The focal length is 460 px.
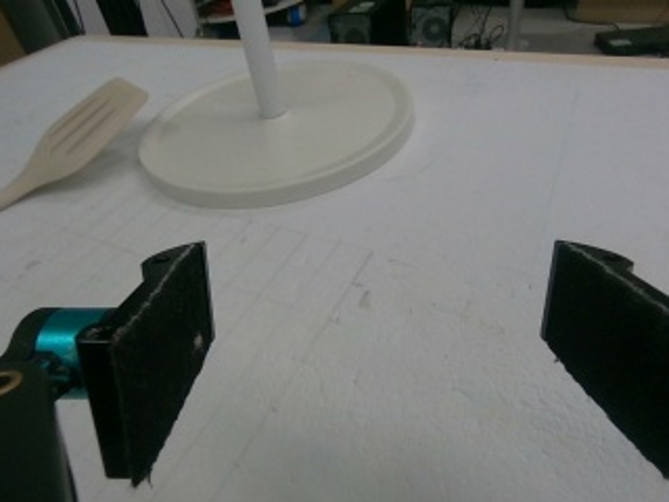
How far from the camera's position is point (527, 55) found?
0.395 m

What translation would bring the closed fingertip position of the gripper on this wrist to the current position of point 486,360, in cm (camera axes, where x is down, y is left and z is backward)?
(3.7, -5.2, -6.7)

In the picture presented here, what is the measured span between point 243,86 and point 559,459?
1.176 feet

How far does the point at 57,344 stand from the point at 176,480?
112mm

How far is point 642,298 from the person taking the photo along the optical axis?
7.3 cm

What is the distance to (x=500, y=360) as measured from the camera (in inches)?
7.05

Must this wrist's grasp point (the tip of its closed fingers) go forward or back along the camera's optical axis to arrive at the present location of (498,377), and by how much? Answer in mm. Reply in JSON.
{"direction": "forward", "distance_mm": 61}

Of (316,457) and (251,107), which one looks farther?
(251,107)

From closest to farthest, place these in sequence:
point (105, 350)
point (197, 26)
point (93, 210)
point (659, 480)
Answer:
point (105, 350), point (659, 480), point (93, 210), point (197, 26)

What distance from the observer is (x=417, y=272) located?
21.9 centimetres

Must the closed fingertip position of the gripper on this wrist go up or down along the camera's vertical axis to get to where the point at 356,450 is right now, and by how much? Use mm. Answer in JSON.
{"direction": "down", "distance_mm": 64}

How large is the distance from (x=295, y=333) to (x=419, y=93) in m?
0.247

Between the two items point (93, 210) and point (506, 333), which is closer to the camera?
point (506, 333)

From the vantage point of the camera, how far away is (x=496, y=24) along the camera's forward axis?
2264 mm

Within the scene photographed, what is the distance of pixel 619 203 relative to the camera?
0.780 ft

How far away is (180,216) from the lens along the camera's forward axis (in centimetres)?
28.1

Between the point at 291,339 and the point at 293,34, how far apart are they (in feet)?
9.308

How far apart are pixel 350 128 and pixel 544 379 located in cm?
20.4

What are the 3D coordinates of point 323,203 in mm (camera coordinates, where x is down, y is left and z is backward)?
(-28, 7, -272)

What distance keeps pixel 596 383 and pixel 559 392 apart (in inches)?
3.62

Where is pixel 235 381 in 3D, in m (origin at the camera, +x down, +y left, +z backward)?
(0.054, 0.041, -0.187)

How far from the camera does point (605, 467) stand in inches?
5.75

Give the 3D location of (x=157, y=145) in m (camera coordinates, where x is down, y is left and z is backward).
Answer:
(-0.078, 0.130, -0.332)

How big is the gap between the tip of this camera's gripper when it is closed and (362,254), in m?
0.122

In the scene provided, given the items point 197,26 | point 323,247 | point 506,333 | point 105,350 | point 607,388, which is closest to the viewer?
point 105,350

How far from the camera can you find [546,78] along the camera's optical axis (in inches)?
14.03

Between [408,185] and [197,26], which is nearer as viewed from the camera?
[408,185]
